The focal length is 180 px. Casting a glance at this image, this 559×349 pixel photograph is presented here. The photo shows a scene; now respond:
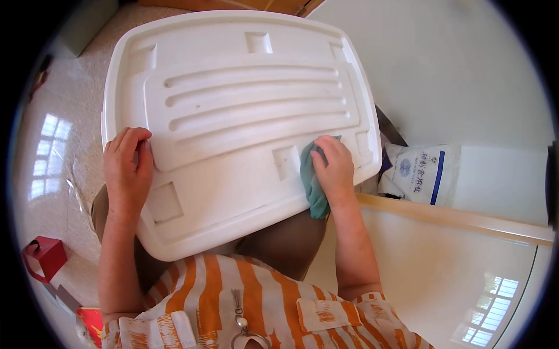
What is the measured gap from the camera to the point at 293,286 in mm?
206

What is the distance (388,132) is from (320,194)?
0.973m

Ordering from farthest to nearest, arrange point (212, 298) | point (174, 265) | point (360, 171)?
1. point (360, 171)
2. point (174, 265)
3. point (212, 298)

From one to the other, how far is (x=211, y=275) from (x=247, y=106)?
273 mm

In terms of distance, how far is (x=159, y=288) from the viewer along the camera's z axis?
0.214m

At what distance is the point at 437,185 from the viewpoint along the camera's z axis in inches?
28.86

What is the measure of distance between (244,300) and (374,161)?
0.436 metres

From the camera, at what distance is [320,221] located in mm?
376

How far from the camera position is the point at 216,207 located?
0.878 ft

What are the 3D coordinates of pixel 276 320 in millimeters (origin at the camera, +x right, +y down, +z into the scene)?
(-12, 140, 147)

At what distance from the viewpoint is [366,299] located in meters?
0.235

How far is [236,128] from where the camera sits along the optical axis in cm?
27.2

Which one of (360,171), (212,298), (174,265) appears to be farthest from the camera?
(360,171)

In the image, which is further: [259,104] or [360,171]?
[360,171]

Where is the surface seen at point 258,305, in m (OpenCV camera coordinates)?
(-0.033, 0.131, 0.162)

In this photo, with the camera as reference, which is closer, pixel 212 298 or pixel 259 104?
pixel 212 298

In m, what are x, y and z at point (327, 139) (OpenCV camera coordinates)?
(0.073, -0.087, 0.319)

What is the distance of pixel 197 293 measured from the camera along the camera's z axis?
15.3cm

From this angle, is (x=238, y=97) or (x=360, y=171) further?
(x=360, y=171)

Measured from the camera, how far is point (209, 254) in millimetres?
268

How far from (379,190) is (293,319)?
1.055 m

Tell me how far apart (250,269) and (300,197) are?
0.507ft

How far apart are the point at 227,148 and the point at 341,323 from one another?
0.292 metres
